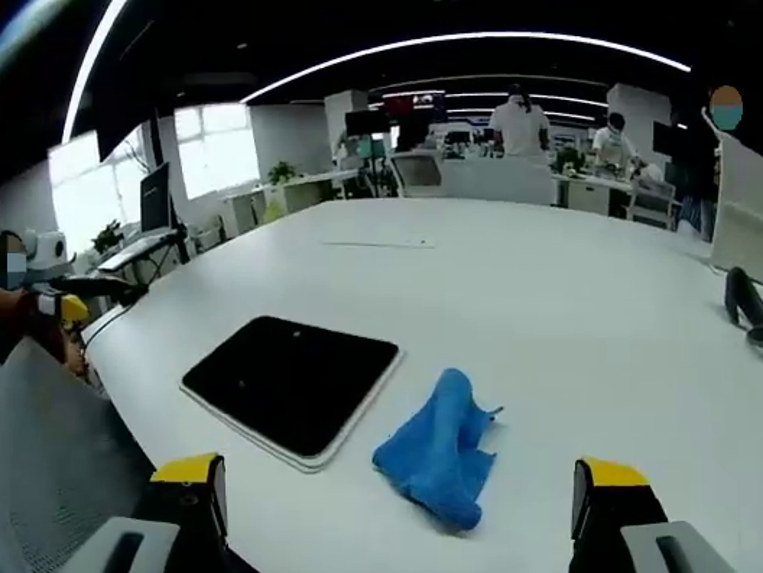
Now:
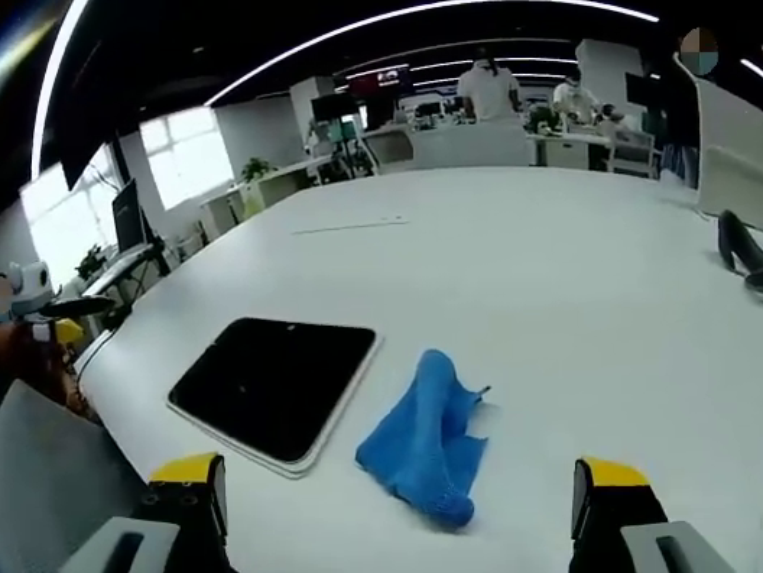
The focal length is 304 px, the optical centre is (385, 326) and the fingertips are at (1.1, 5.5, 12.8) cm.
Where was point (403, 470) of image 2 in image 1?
[419, 473]
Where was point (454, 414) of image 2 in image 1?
[469, 428]
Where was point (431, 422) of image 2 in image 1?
[448, 433]
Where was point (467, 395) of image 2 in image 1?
[481, 413]
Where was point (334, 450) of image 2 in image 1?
[351, 450]
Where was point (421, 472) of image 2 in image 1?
[437, 475]
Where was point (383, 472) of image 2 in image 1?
[399, 474]
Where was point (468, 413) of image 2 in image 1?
[482, 428]
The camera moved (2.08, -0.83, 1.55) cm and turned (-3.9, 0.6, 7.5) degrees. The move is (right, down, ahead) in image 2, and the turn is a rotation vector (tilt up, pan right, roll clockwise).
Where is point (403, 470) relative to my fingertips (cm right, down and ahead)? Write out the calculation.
Same point in image 1: (419, 473)
Lens distortion: too large to triangulate
Estimated depth ~ 16.5 cm
Right of the camera ~ 1.1 cm
Down from the camera ~ 8.5 cm
Offset = (right, down, depth) - fingertips = (1.1, 8.5, 16.5) - (1.1, 5.5, 12.8) = (0.0, 3.0, 3.7) cm
Between the fingers? no
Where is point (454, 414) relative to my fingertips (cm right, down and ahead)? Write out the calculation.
Same point in image 1: (469, 428)
Lens distortion: too large to triangulate
Estimated depth ~ 19.6 cm
Right of the camera ~ 4.7 cm
Down from the camera ~ 6.0 cm
Offset = (right, down, depth) - fingertips = (4.7, 6.0, 19.6) - (1.1, 5.5, 12.8) = (3.6, 0.5, 6.8) cm
Between the fingers? no
